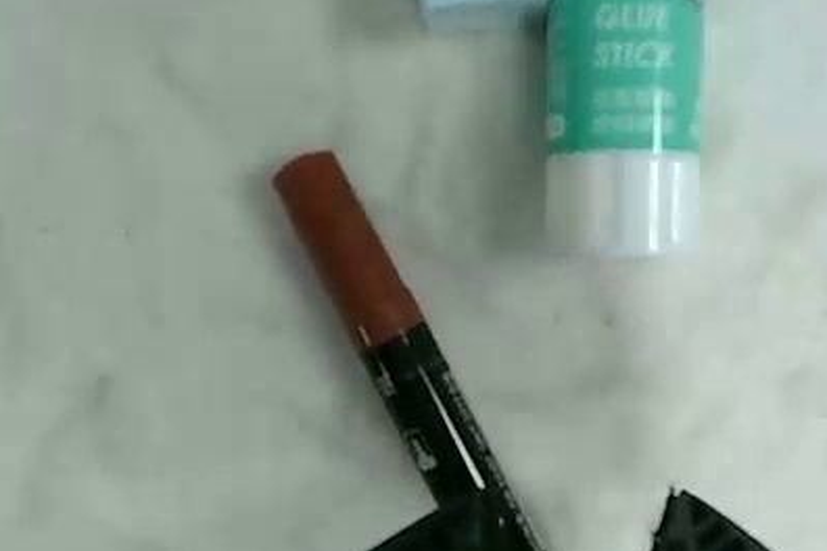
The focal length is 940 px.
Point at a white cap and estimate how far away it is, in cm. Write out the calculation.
Location: (623, 205)
Endpoints: (548, 203), (698, 203)
Size in the image = 698 - 548 = 150 px
Actual size: about 1.9 cm
Depth = focal length * actual size / size in the image = 940 * 1.9 / 150 = 11.9 cm
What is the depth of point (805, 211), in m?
0.135
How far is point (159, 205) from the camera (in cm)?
12.5
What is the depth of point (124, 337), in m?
0.127
